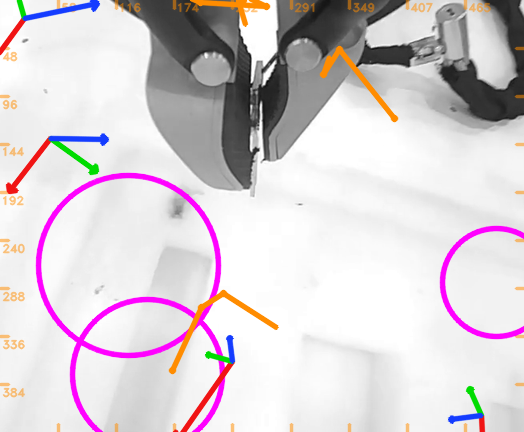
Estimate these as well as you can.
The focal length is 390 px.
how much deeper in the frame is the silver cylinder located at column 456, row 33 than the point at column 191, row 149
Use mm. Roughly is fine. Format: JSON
{"value_mm": 128}

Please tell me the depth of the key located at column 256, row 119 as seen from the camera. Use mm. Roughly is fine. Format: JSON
{"value_mm": 115}

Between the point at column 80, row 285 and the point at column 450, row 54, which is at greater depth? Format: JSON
{"value": "point at column 450, row 54"}

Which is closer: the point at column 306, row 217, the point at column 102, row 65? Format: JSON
{"value": "point at column 306, row 217"}

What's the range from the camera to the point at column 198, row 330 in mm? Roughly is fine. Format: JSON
{"value_mm": 165}

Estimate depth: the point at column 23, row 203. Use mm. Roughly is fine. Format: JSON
{"value_mm": 189}

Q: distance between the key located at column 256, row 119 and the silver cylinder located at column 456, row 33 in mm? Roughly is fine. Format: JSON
{"value_mm": 193}

